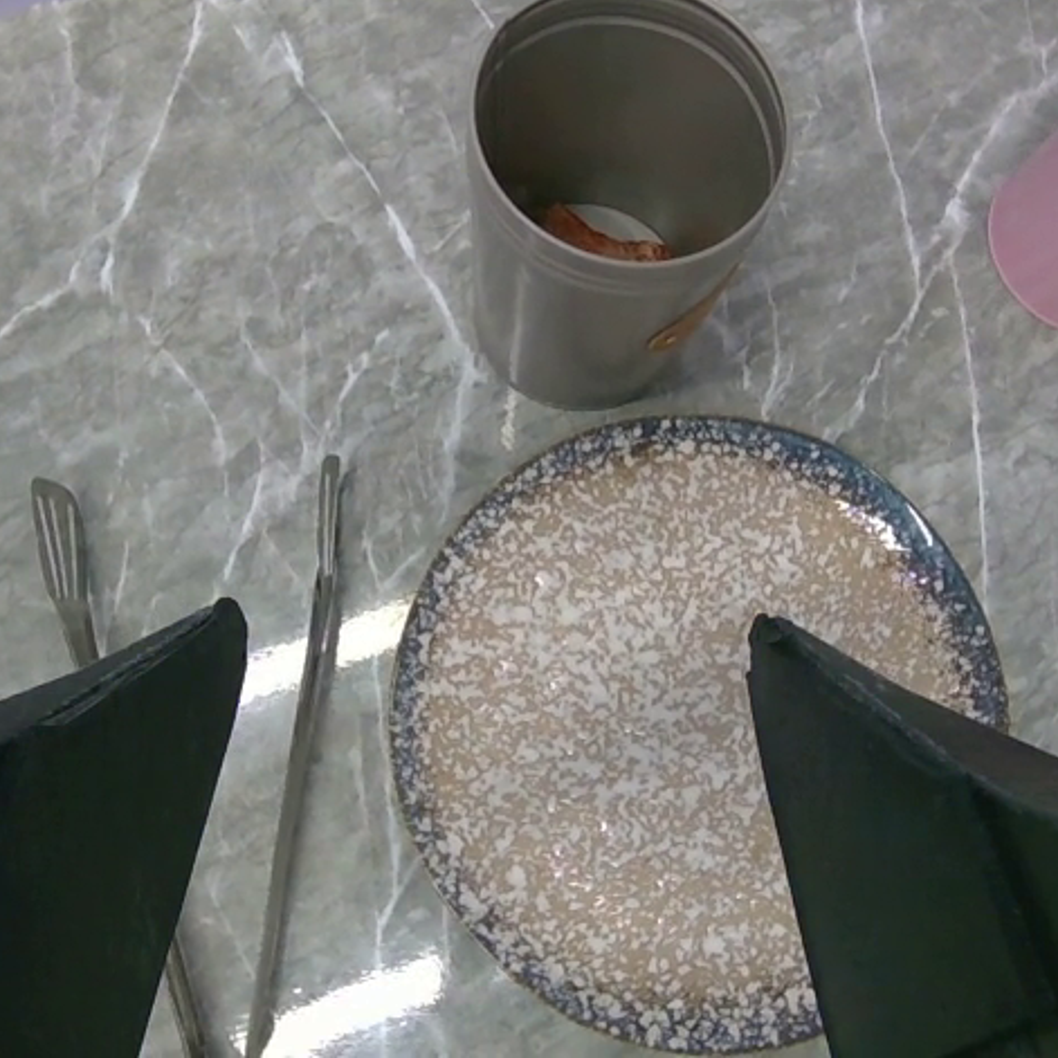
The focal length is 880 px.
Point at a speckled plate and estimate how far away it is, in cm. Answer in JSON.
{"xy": [580, 776], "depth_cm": 38.8}
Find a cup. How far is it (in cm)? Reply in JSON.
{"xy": [625, 102], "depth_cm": 34.4}
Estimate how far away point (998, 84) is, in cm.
46.4
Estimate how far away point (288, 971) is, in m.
0.38
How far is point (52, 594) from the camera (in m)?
0.40
